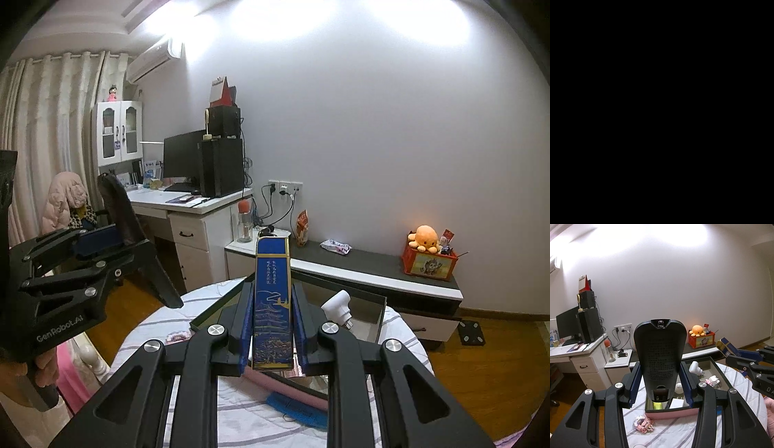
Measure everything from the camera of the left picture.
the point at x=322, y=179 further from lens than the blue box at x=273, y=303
Yep.
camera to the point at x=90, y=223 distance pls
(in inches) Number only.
58.1
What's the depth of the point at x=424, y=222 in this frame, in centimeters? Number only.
105.7
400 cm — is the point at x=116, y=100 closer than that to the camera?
Yep.
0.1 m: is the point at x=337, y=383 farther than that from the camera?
Nope.
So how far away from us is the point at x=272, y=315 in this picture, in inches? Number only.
3.8
